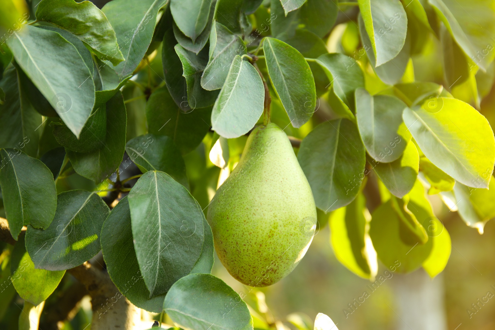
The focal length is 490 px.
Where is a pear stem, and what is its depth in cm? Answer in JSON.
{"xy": [266, 98], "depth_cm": 32.0}
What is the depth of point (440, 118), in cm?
33.4
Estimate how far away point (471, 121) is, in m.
0.321
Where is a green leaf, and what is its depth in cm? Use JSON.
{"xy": [164, 230], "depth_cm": 25.4}
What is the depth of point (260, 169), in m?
0.293
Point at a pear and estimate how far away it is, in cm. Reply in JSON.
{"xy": [263, 211], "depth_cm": 27.5}
